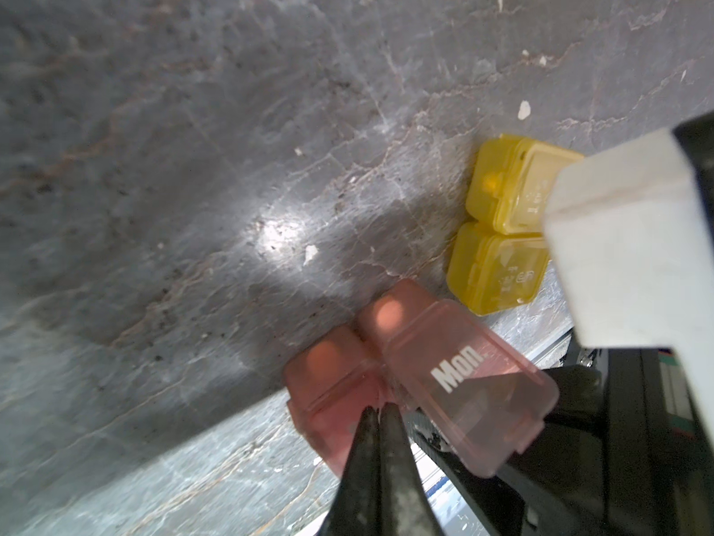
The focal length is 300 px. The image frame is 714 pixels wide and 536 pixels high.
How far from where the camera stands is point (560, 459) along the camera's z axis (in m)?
0.077

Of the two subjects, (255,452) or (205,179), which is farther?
(255,452)

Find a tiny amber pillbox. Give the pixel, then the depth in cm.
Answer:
(499, 222), 9.4 cm

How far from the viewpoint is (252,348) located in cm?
9.3

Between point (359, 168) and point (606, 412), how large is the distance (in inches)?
3.85

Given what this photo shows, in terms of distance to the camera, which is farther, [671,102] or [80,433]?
[671,102]

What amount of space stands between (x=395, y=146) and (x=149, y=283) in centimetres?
7.3

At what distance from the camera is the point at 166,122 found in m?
0.063

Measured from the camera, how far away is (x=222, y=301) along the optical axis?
8.3cm

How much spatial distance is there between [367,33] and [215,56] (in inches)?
1.43

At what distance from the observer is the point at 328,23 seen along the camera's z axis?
0.224ft

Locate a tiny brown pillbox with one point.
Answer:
(346, 371)

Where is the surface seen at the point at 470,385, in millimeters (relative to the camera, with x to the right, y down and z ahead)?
(29, 28, 75)

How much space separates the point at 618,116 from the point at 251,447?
224mm

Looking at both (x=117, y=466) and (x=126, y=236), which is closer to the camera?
(x=126, y=236)

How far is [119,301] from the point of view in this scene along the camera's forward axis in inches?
2.82

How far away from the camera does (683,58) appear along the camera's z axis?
15.9cm

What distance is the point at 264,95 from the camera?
0.225ft

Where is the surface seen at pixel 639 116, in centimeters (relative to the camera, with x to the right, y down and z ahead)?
(16.5, -8.2, 15.9)
